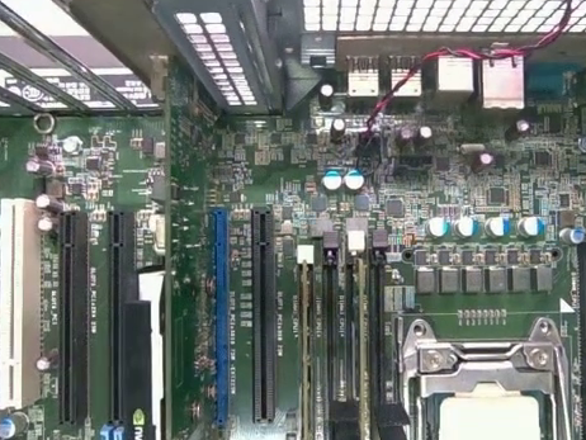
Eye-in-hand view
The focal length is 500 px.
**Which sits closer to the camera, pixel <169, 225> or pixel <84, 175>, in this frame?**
Pixel <169, 225>.

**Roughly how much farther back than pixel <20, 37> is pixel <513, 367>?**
2.2 inches.

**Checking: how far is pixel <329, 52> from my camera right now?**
7.8 inches.

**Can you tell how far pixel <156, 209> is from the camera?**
8.9 inches.

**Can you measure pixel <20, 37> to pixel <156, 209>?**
3.6 inches.

